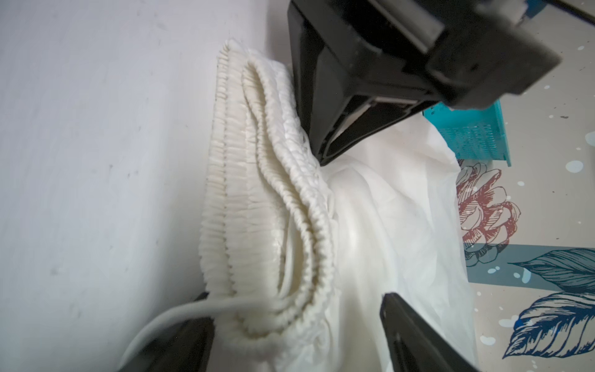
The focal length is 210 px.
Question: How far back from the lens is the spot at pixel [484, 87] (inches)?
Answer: Maybe 2.9 in.

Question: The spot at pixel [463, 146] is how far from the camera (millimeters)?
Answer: Estimated at 406 mm.

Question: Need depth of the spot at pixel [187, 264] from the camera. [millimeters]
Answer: Looks like 93 mm.

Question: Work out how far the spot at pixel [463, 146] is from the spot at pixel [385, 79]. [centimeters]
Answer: It comes to 43.6 cm.

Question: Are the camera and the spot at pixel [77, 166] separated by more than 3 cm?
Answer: yes

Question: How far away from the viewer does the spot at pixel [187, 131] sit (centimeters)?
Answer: Depth: 9.9 cm.

